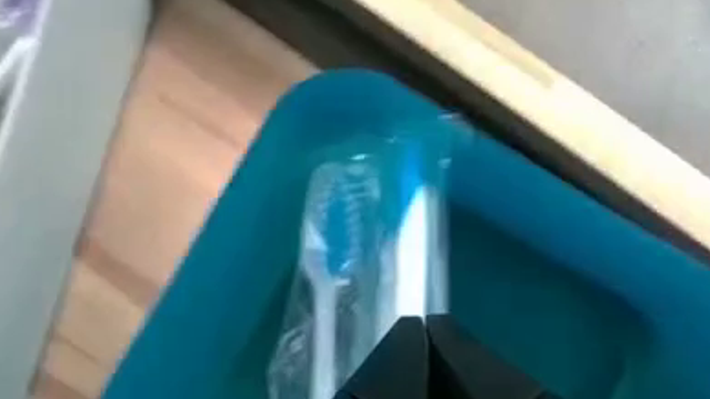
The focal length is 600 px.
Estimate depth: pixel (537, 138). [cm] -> 17.9 cm
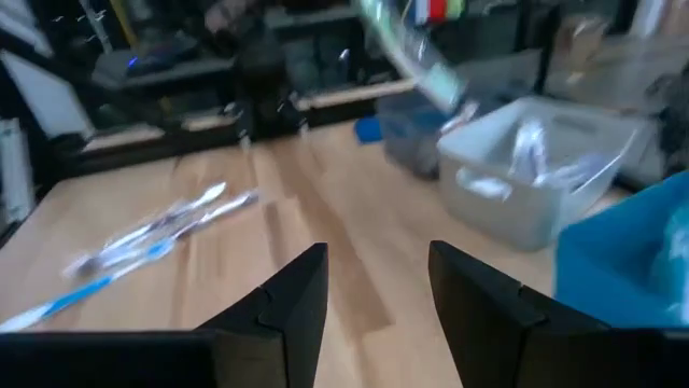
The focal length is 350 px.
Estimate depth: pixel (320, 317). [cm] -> 9.0 cm
